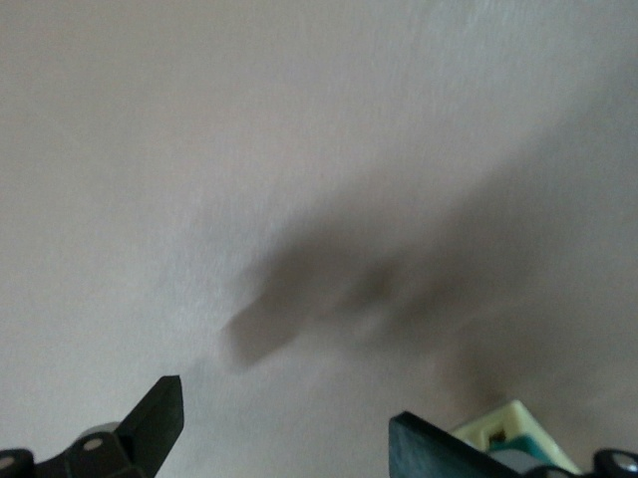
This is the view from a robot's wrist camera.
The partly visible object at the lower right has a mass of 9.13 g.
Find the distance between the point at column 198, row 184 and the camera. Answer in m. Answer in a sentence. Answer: The point at column 198, row 184 is at a depth of 0.145 metres.
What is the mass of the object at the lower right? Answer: 9.13 g
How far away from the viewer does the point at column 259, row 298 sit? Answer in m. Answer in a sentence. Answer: Measured from the camera, the point at column 259, row 298 is 0.152 metres away.
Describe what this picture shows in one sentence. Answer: Two dark gripper fingers reach in from the bottom edge in front of a plain greyish surface with a blurry shadow, and a pale yellow and teal object is partly visible at the lower right.
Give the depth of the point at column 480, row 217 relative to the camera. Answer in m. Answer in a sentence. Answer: The z-distance from the camera to the point at column 480, row 217 is 0.124 metres.
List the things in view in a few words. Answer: Two gripper jaws, a pale yellow and teal object, a plain grey surface with a shadow
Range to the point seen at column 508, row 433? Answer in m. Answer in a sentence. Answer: From the viewpoint of this photo, the point seen at column 508, row 433 is 0.128 metres away.
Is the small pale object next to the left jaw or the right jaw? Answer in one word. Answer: Right
